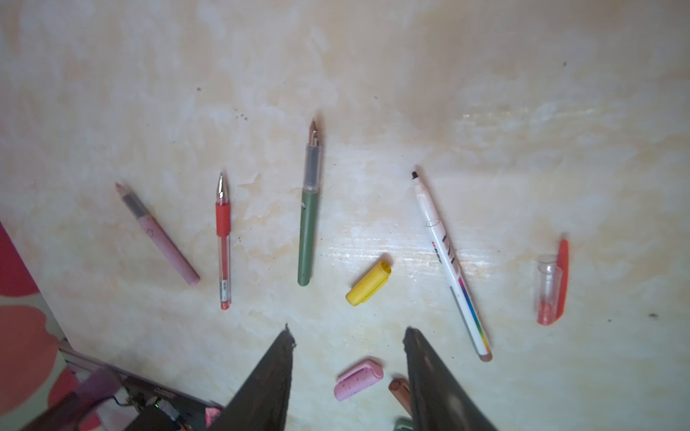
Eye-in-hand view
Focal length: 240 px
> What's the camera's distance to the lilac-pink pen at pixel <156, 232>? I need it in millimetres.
About 246 mm
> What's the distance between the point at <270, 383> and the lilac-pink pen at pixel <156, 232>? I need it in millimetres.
About 250 mm
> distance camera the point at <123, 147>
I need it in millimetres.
About 233 mm
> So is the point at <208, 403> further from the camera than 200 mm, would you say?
Yes
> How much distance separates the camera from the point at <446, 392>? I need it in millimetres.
About 64 mm
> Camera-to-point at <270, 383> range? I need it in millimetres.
About 68 mm
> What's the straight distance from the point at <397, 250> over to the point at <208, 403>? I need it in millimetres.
About 376 mm
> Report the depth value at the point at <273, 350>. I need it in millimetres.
About 78 mm
